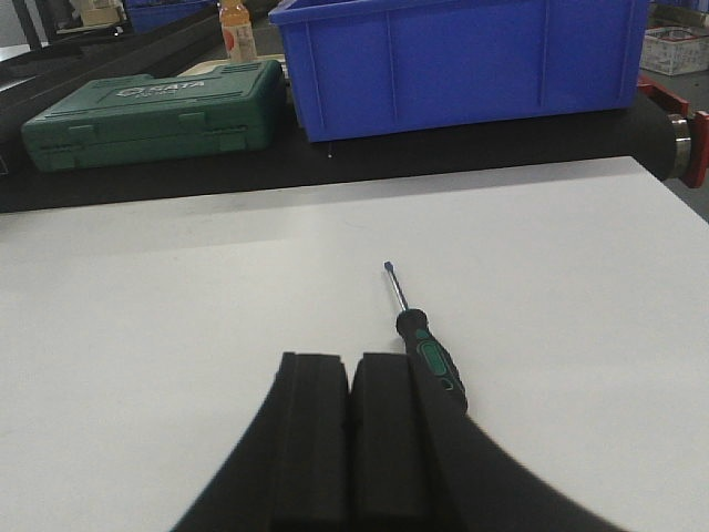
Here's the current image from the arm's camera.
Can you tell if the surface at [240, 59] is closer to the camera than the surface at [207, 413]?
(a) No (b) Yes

a

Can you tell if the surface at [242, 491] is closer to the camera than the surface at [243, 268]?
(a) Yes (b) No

a

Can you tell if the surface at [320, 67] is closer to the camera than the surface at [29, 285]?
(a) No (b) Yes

a

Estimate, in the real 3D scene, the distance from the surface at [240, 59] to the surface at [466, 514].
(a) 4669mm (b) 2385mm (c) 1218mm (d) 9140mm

c

